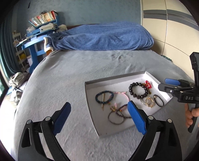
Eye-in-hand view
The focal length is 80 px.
> Quick one: depth of the shallow white tray at 111,81 in centimeters? Roughly is fine. Spell it out.
Thirty centimetres
> Work out how far point 41,42 is from the camera's viewpoint. Answer in centimeters. Roughly is fine. Spell it out.
One hundred fifteen centimetres
> does point 90,99 exceed 20 centimetres in distance from the camera
Reply YES or NO.
YES
> Checking: how far is point 102,52 from the shallow white tray at 111,81 in centimeters? Roughly is fine. Spell it out.
Forty-seven centimetres
> In terms of distance from the camera, does point 137,87 exceed point 143,125? Reply YES or NO.
YES
> Estimate the real-world distance between point 98,45 and point 41,42. Answer in centimeters. Roughly is fine. Spell it out.
One hundred forty-one centimetres
> Along the viewing direction, how far away is point 108,80 in centimeters? Roughly is fine. Spell it out.
Twenty-nine centimetres
